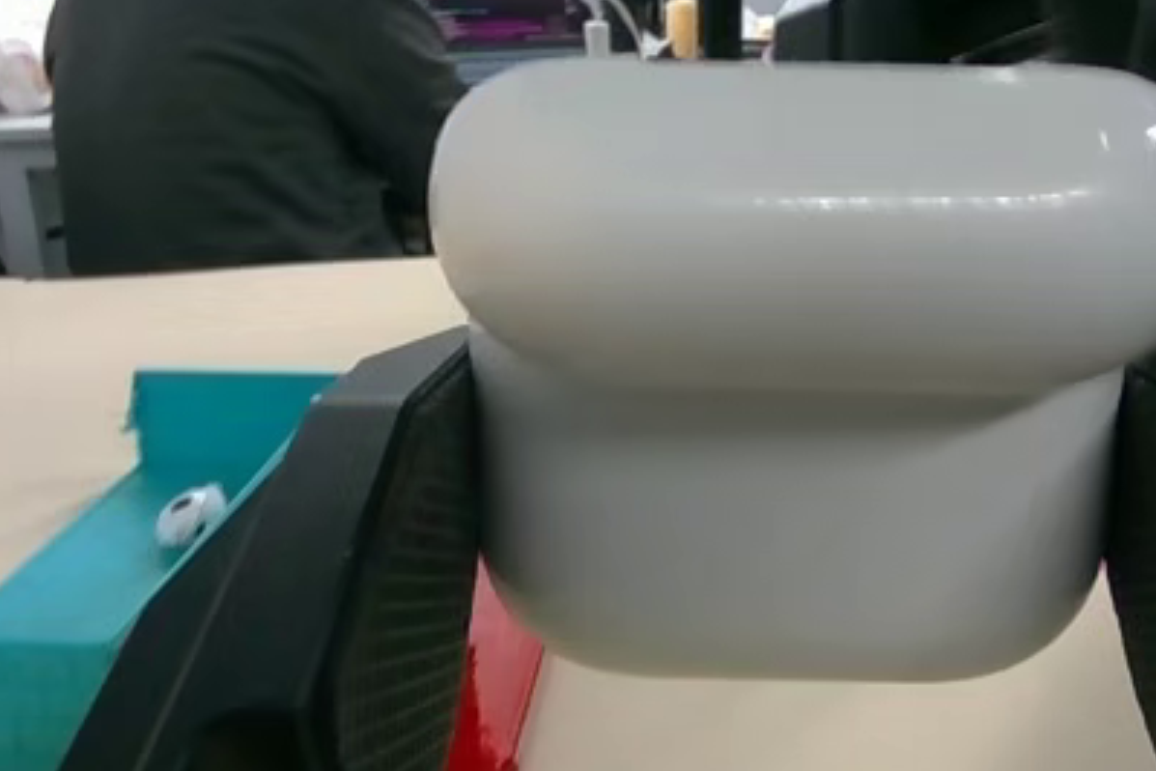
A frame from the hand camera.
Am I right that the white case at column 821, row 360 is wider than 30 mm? yes
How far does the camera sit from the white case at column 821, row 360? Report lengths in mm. about 77 mm
